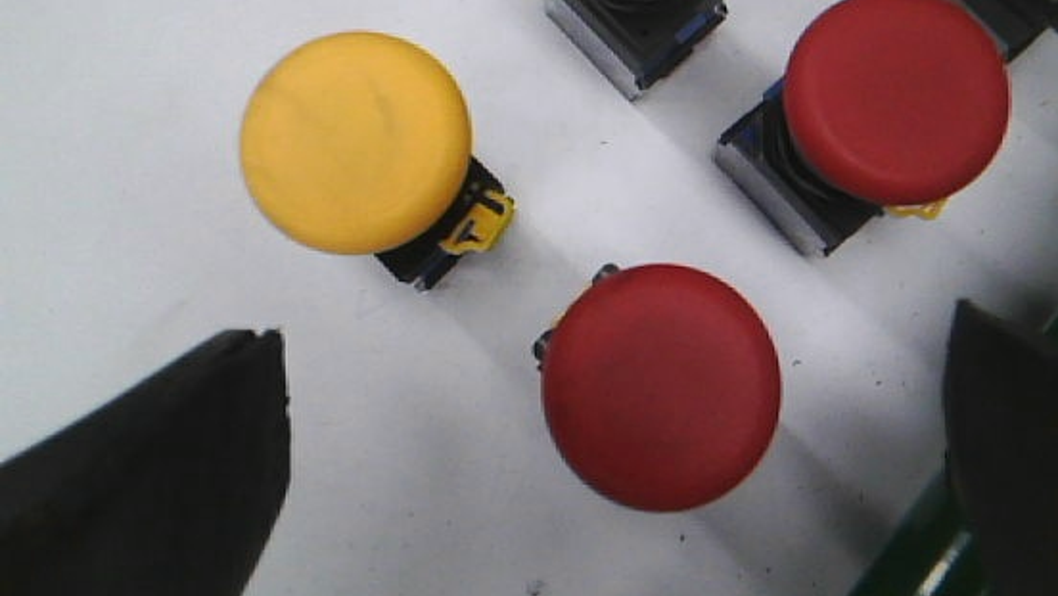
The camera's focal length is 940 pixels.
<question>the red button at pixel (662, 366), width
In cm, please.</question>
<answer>3.7 centimeters</answer>
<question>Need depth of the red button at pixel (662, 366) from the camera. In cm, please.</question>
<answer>14.9 centimeters</answer>
